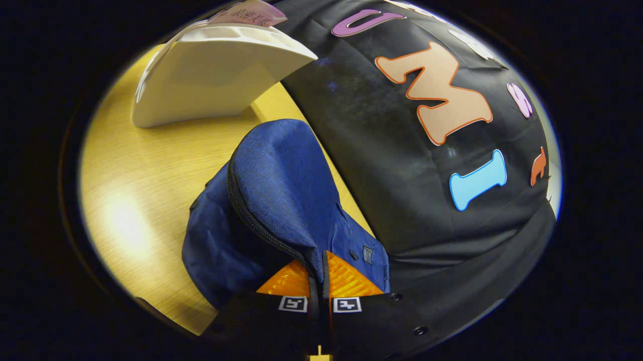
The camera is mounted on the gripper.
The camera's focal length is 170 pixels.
- Ranking the spot at (300, 275) and the spot at (362, 112) by distance from the camera, which comes out farther?
- The spot at (362, 112)
- Now determine: the spot at (297, 288) or the spot at (232, 114), which is farther from the camera?
- The spot at (232, 114)
- Is it the spot at (332, 286) or the spot at (249, 119) that's closer to the camera?
- The spot at (332, 286)
- Length of the straight line joining the spot at (362, 112) and the spot at (300, 275)?
- Roughly 20.4 inches
- how far is the spot at (241, 116) from the spot at (297, 288) in real life
- Roughly 12.6 inches
